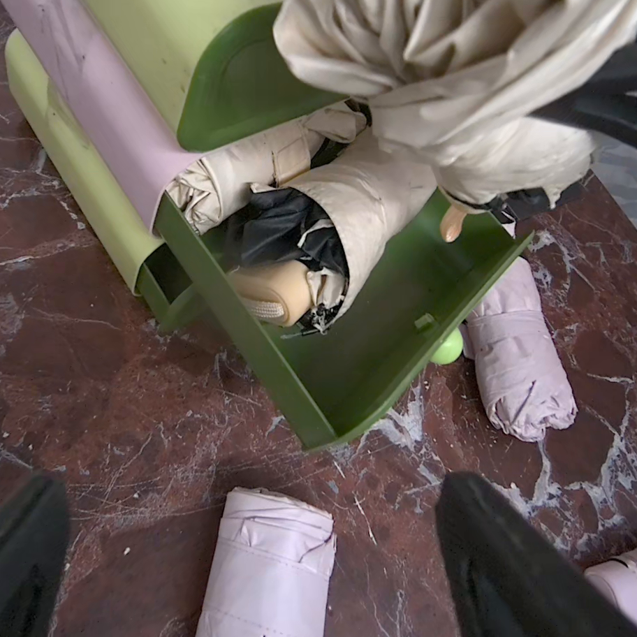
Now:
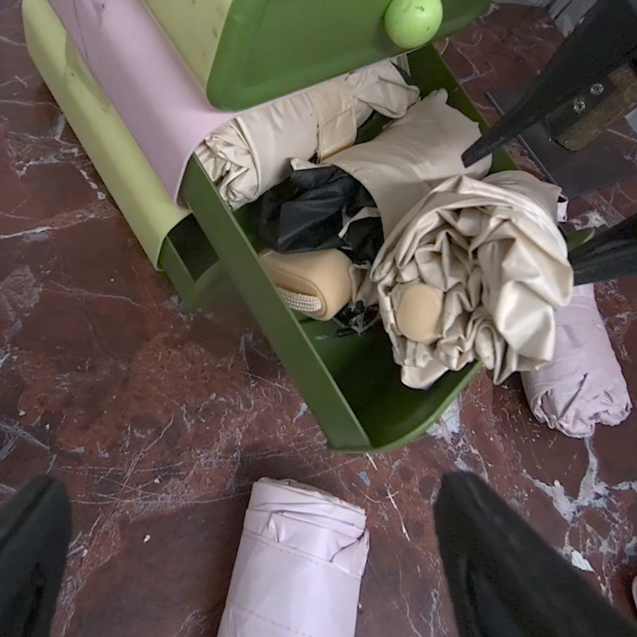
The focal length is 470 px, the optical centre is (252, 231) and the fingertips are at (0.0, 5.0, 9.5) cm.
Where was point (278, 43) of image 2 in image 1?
[239, 93]
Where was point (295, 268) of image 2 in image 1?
[259, 279]
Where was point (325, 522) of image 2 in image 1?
[294, 526]
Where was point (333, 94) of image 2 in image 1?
[291, 129]
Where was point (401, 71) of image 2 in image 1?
[349, 103]
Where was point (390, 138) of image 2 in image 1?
[341, 161]
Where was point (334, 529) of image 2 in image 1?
[302, 531]
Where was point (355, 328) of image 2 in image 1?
[318, 327]
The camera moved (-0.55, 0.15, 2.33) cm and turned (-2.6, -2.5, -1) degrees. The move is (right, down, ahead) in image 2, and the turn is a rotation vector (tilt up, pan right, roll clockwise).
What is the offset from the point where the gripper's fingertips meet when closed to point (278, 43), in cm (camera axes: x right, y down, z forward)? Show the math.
In image 1: (239, 93)
Lens distortion: small
Corrected for the turn = (239, 93) rotated by (2.6, 2.5, 1) degrees = (262, 69)
Parallax in y = 69 − 43 = 26 px
Pixels from centre = 69 − 231 = -162 px
Depth = (focal length × move down − pixels from centre × move ahead) / parallax = (470 × 0.15 − (-162) × 2.33) / 26 = (70.5 − (-377.46)) / 26 = 447.96 / 26 = 17.2 cm
Right of the camera ≈ 1.0 cm
Down from the camera ≈ -6.4 cm
From the fingertips = (right, down, depth) − fingertips = (1.0, -6.4, 17.2) − (0.0, 5.0, 9.5) = (1.0, -11.4, 7.7) cm
Is that point where the fingertips would close? no
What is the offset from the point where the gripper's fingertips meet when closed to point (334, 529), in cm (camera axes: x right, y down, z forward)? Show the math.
In image 1: (302, 531)
Lens distortion: small
Corrected for the turn = (302, 531) rotated by (2.6, 2.5, 1) degrees = (316, 504)
Parallax in y = 504 − 529 = -25 px
Pixels from centre = 504 − 231 = 273 px
Depth = (focal length × move down − pixels from centre × move ahead) / parallax = (470 × 0.15 − 273 × 2.33) / (-25) = (70.5 − 636.09) / (-25) = -565.59 / (-25) = 22.6 cm
Right of the camera ≈ 4.0 cm
Down from the camera ≈ 13.4 cm
From the fingertips = (right, down, depth) − fingertips = (4.0, 13.4, 22.6) − (0.0, 5.0, 9.5) = (4.0, 8.4, 13.1) cm
Is that point where the fingertips would close? no
